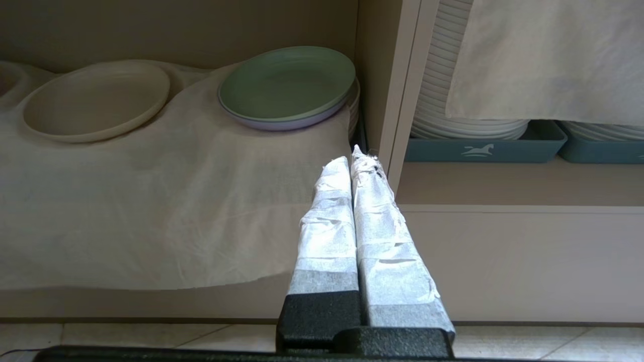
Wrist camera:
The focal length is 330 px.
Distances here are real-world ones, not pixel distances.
1. Give me the direct distance from point column 478, row 85 to point column 238, row 81. Round it. Spell it out.
thirty-one centimetres
2. Camera-to-point column 399, row 65 range? Round it. Spell it out.
twenty-eight centimetres
3. What distance is there between point column 495, row 211 and point column 305, row 35? Round it. Spell it out.
forty-three centimetres
4. Which lies at the greater depth: point column 95, row 155 or point column 305, row 35?
point column 305, row 35
5. What is the distance between the camera and point column 238, row 81? Round it. Spell it out.
forty-five centimetres
